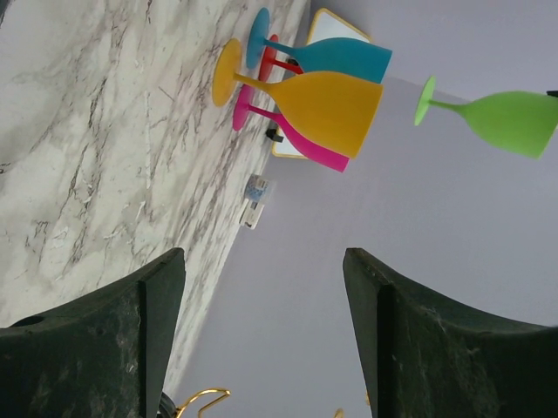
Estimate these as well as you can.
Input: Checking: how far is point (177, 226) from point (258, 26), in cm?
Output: 26.3cm
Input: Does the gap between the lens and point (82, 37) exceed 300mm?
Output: no
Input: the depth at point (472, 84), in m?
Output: 0.805m
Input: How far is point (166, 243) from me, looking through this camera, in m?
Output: 0.393m
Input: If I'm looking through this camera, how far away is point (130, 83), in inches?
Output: 8.8in
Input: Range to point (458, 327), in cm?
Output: 6.1cm
